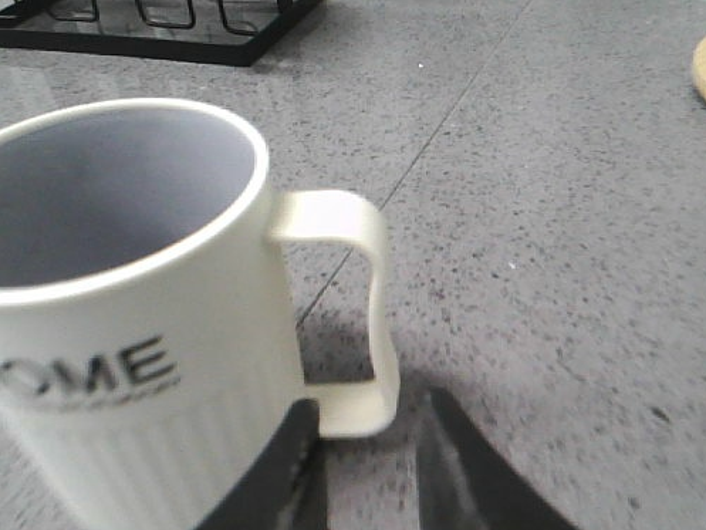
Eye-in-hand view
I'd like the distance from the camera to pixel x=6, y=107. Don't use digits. four hundred seventeen millimetres
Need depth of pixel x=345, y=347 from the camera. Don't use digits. two hundred forty-one millimetres
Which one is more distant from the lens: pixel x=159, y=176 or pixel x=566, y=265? pixel x=566, y=265
